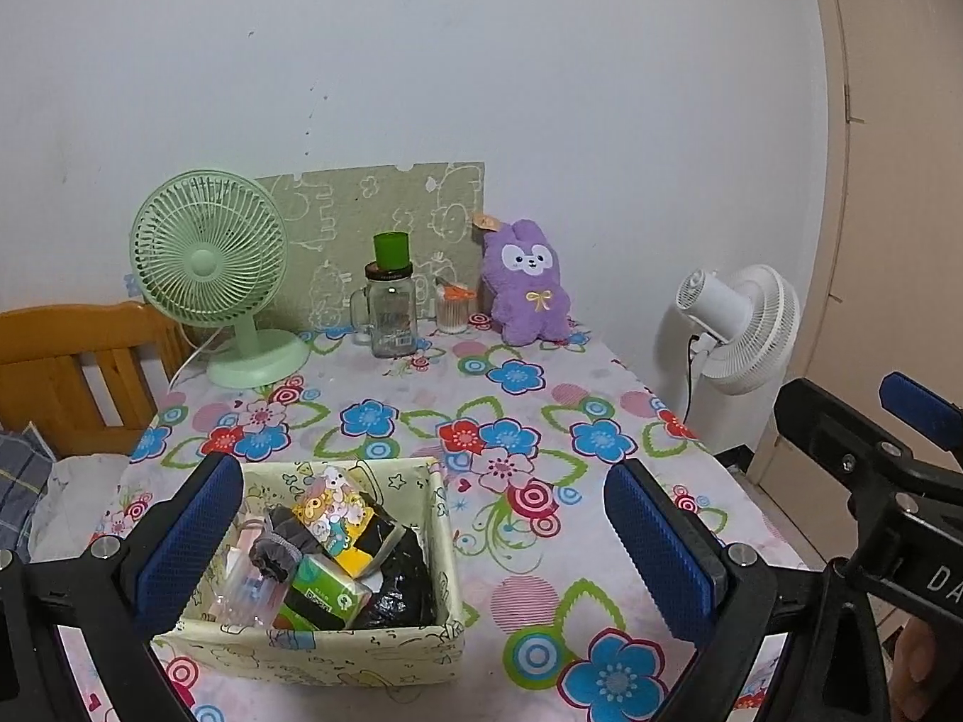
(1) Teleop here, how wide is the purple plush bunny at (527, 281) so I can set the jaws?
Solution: 5.4 inches.
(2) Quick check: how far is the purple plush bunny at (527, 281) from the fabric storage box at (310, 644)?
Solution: 23.8 inches.
